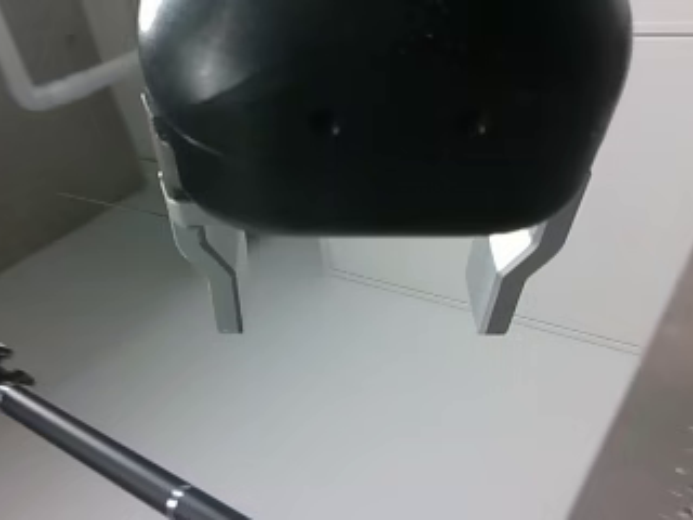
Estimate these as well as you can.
### How much distance separates the camera from pixel (92,406)? [m]
1.65m

### I need to know: is pixel (68,250) over 1.8m from the camera?
Yes

### Tell me how far into the scene pixel (72,230) sits, measured from the camera. [m]
2.55m

### Tell me if pixel (455,384) is farther away than pixel (59,57).
No

### What depth does the camera see pixel (652,72) at? [m]
1.19m

### What's the depth to pixel (672,42)? [m]
1.15m

### Tell me the distance between pixel (72,230) and pixel (672,42). [m]
2.16m

